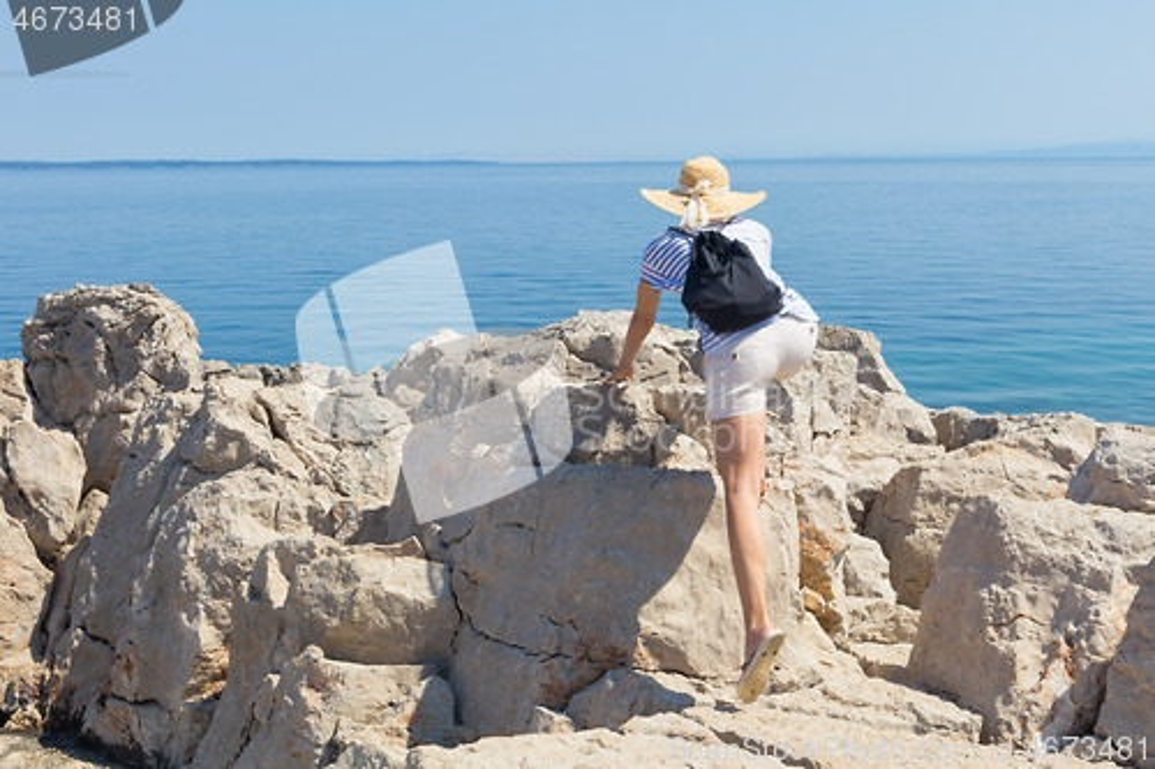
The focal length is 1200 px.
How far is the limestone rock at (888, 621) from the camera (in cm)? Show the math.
Endpoints: (848, 619), (918, 623)
Real span ≈ 32.6 cm
Span in the image = √((918 - 848)² + (623 - 619)²) = 70 px
Distance = focal length · real span / span in the image = 1200 · 32.6 / 70 = 558.9 cm
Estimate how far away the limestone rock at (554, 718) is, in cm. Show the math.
Endpoints: (527, 724), (577, 728)
Real span ≈ 17.9 cm
Span in the image = √((577 - 527)² + (728 - 724)²) = 50 px
Distance = focal length · real span / span in the image = 1200 · 17.9 / 50 = 429.6 cm
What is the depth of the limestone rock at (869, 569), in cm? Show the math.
Endpoints: (869, 538), (869, 599)
Real span ≈ 30.1 cm
Span in the image = 599 - 538 = 61 px
Distance = focal length · real span / span in the image = 1200 · 30.1 / 61 = 592.1 cm
